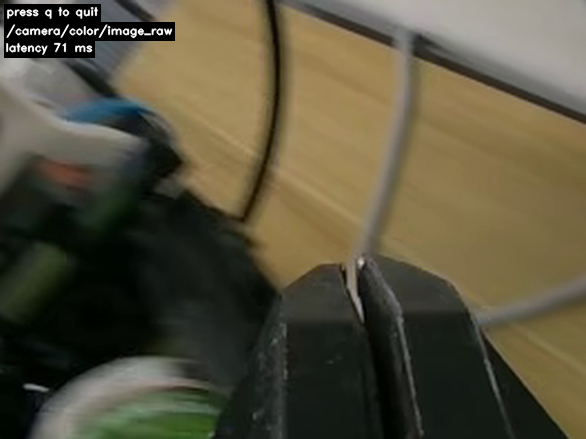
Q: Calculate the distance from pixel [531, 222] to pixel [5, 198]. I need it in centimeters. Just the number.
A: 27.1
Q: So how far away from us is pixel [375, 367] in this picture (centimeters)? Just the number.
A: 7.6
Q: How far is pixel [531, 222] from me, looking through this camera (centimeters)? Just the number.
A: 40.6
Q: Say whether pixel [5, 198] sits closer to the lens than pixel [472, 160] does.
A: yes
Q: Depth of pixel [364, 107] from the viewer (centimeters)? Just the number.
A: 50.9
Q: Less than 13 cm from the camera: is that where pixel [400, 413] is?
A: yes
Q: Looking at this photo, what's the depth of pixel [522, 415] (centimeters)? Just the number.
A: 7.1
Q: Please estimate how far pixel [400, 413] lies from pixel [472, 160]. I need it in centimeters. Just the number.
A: 38.8
